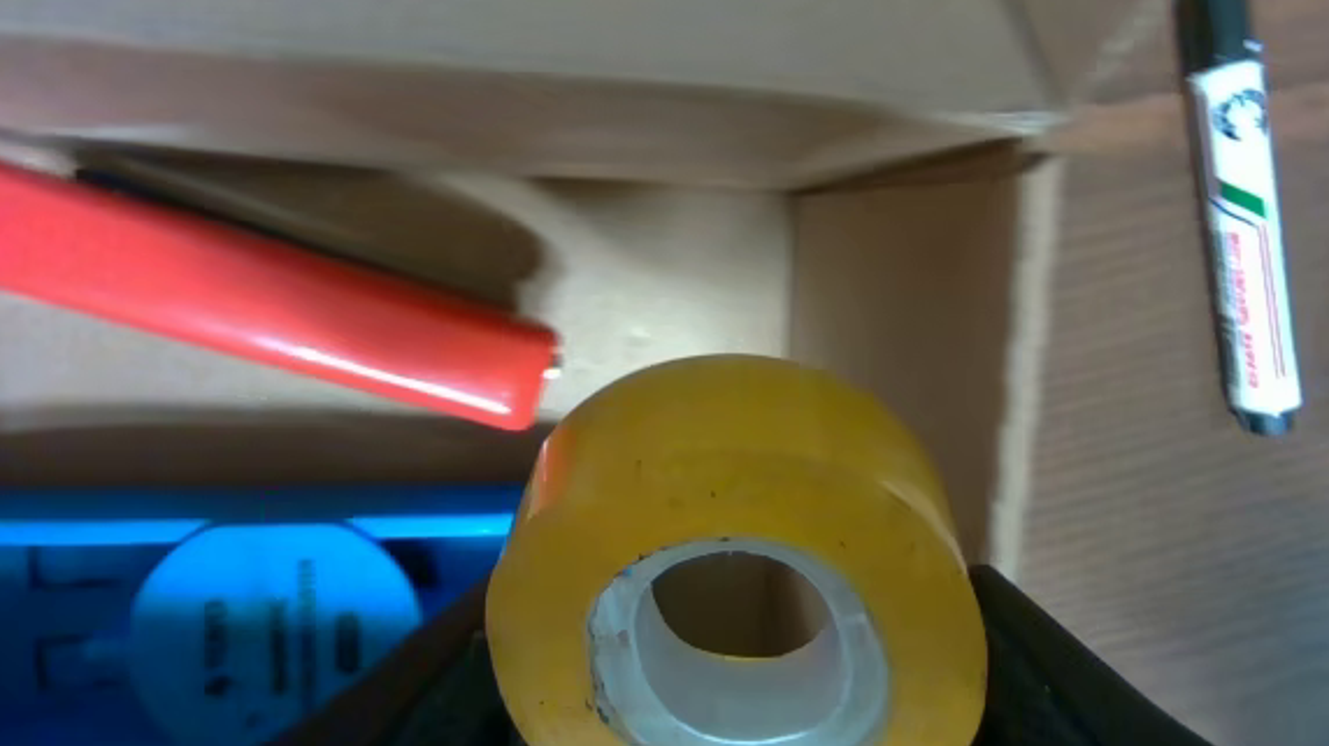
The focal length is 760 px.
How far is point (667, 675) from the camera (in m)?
0.08
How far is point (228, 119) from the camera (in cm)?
11.1
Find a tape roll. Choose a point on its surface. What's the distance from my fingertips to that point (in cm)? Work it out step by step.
Where the fingertips would meet: pixel (722, 609), depth: about 9.5 cm
Tape roll: pixel (733, 605), depth: about 19.2 cm
Ahead = object depth - fingertip depth = 19.2 - 9.5 = 9.7 cm
Right of the fingertips: about 0.2 cm
Down from the fingertips: about 3.3 cm
Distance = sqrt(ahead^2 + right^2 + down^2) = sqrt(9.7^2 + 0.2^2 + 3.3^2) = 10.2 cm
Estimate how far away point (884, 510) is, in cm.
6.7
